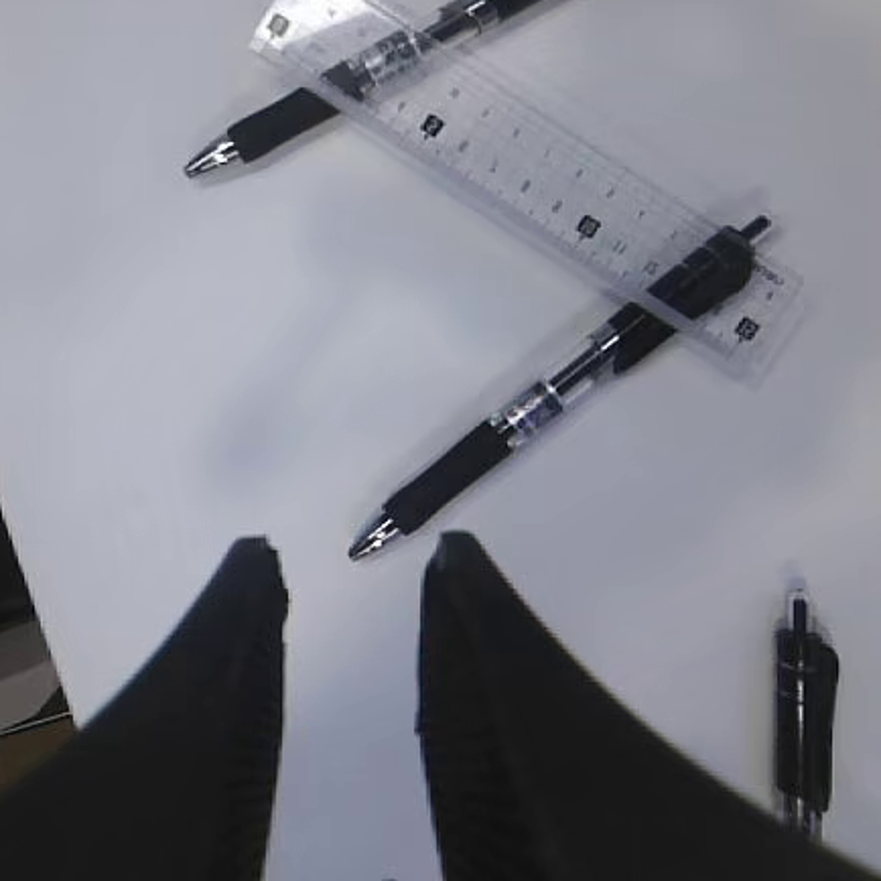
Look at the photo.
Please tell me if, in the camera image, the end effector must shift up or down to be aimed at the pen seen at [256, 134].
up
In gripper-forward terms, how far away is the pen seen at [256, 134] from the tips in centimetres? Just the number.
18.2
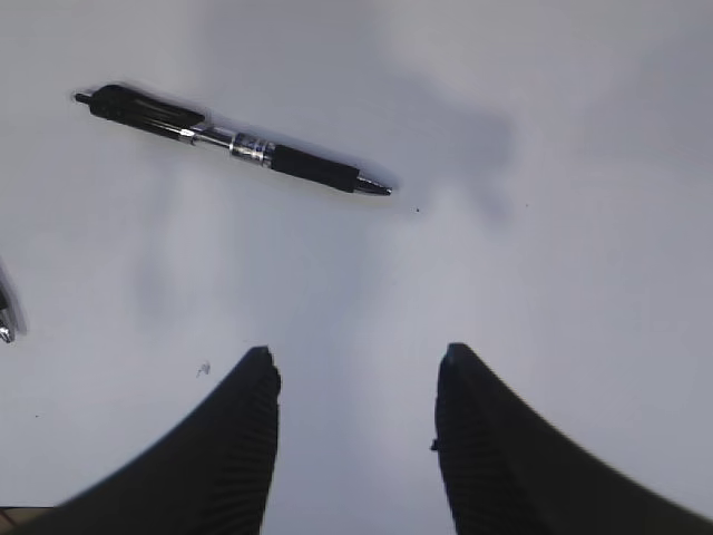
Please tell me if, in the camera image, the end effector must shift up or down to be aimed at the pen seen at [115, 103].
up
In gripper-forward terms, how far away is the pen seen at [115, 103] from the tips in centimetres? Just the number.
15.2
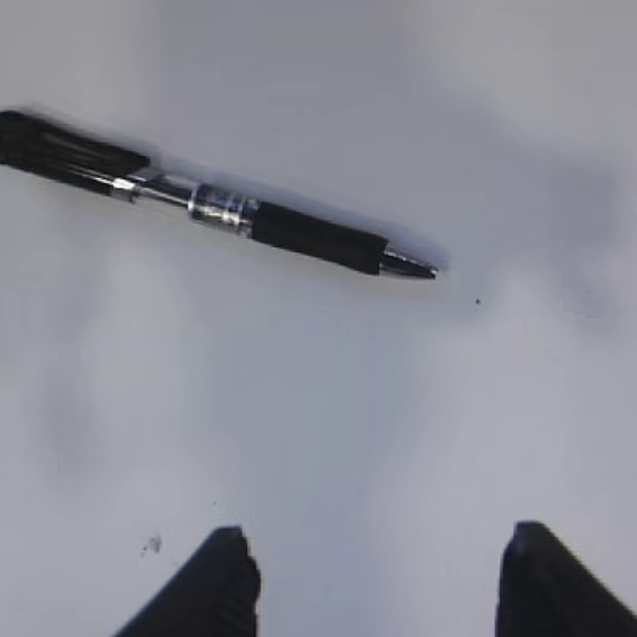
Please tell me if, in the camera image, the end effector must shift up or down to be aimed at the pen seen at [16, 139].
up
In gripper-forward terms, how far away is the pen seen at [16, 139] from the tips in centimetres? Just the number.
15.1
